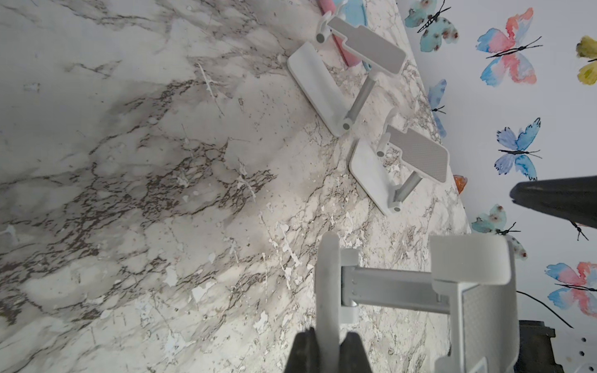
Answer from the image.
[request] I need the depth offset of the point at (569, 63) relative to the point at (198, 297), please. [centimeters] Use a full sentence.
[reply] The difference in camera distance, the point at (569, 63) minus the point at (198, 297), is 32.4 cm.
[request] camera to the point at (131, 221) longer than camera to the point at (433, 251)? Write 1 for yes and 0 for no.
[reply] 1
[request] How far back from the lens is the point at (107, 150)? [centimeters] Tell me briefly.
[reply] The point at (107, 150) is at a depth of 19.6 cm.
[request] From the camera's point of view, is the point at (270, 13) or the point at (412, 220) farther away? Use a full sentence.
[reply] Between the point at (412, 220) and the point at (270, 13), the more distant from the lens is the point at (412, 220).
